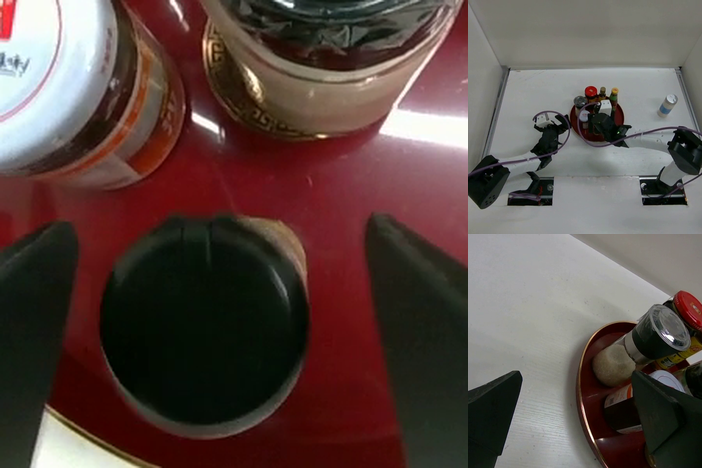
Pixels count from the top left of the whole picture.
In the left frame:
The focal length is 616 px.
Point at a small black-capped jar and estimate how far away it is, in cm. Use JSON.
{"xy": [203, 322], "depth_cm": 11.2}
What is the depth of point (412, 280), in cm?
10.7
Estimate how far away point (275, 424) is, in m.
0.212
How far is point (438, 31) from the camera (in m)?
0.131
